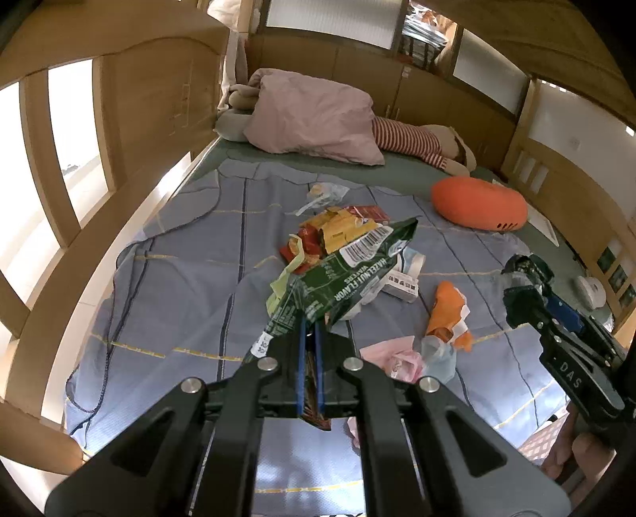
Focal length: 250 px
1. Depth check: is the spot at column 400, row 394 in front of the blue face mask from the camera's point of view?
The camera can't see the blue face mask from here.
2. What depth does the camera see the orange wrapper at column 447, row 314 at?
Around 31.0 cm.
3. Tell me how far into the scene the spot at column 436, row 186 sits, measured from the camera.
I'd estimate 58.3 cm.
4. depth of the green hazelnut wafer wrapper
Looks like 11.6 cm.
